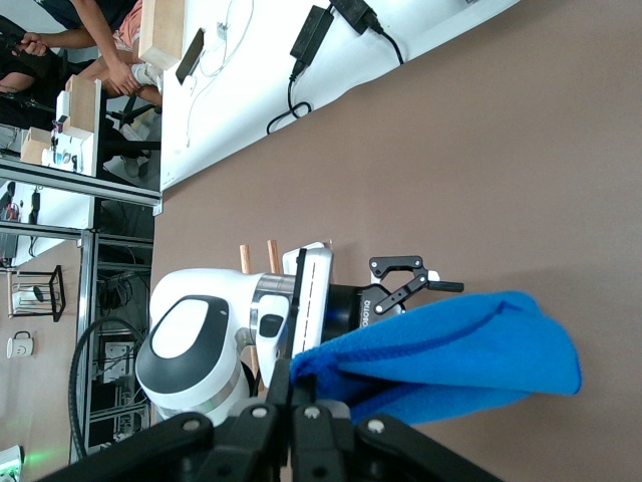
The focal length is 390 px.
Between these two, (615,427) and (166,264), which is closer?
(615,427)

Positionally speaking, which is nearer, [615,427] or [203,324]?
[203,324]

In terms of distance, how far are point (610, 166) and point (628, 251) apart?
0.335 feet

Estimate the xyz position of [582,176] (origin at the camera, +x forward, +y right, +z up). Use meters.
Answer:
(0.469, 0.316, 0.081)

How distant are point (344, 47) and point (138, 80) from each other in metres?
1.43

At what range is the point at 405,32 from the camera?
2.183ft

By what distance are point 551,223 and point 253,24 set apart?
2.813ft

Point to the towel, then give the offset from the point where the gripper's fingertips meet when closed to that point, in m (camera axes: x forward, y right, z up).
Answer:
[451,351], offset (0.014, 0.070, 0.009)

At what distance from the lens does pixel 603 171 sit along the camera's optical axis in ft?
1.50

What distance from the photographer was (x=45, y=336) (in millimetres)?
1780

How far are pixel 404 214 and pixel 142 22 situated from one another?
1134 mm

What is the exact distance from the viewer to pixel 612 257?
0.44 metres

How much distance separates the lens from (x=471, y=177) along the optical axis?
561 mm

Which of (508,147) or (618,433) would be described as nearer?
(618,433)

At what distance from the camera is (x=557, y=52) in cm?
50.4

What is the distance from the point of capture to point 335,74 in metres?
0.77

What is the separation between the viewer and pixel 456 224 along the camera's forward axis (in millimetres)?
568

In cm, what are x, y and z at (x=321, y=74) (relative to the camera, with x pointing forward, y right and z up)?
(79.1, -0.4, 34.3)
